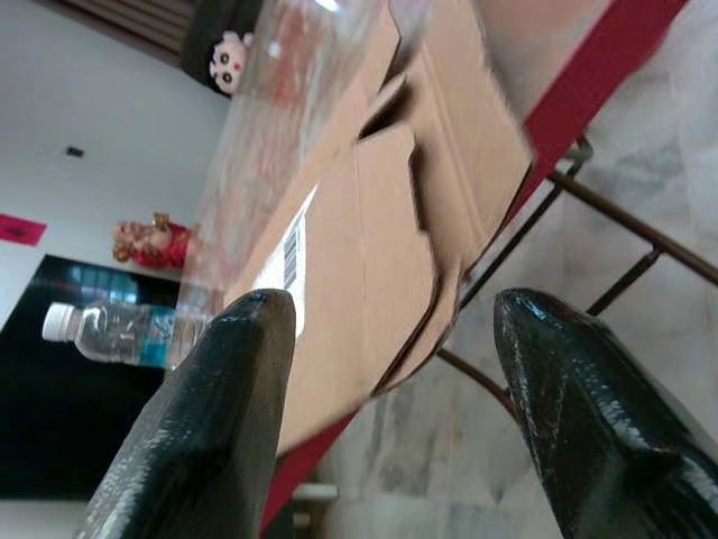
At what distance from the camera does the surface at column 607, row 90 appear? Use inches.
4.5 in

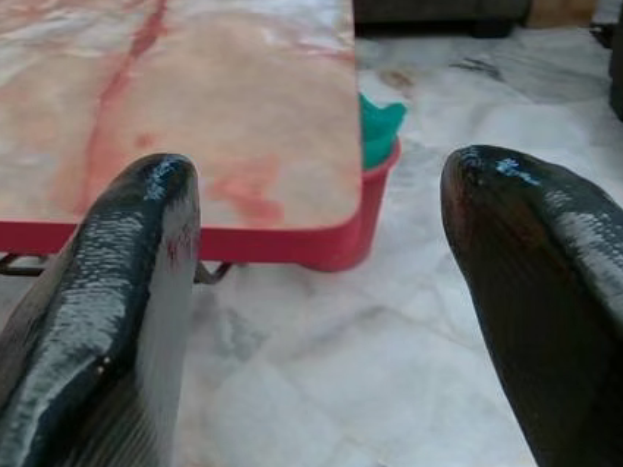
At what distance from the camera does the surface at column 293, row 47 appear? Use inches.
14.7 in

